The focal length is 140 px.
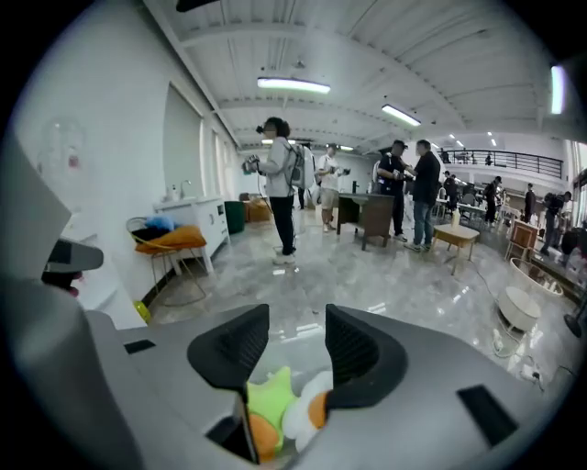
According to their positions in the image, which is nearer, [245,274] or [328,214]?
[245,274]

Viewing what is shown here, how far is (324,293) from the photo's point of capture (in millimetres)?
1149

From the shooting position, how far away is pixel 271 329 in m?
0.813

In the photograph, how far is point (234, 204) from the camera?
2.683 m

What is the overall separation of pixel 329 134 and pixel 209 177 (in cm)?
452.0

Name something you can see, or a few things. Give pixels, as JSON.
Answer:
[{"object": "green star", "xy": [270, 394]}]

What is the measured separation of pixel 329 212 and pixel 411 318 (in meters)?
2.436

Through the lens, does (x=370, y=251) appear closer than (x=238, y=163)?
Yes

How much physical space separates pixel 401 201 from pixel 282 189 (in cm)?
220.8

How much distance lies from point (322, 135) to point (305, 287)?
568.6cm

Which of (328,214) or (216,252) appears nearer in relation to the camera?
(216,252)

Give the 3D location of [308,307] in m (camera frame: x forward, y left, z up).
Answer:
(1.002, -0.086, -0.537)

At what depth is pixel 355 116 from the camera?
3.121m

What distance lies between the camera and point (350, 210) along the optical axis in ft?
8.210

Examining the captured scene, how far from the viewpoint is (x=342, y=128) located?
13.394ft

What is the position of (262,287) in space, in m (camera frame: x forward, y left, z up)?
(1.235, 0.323, -0.473)

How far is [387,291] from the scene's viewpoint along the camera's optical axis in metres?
1.089
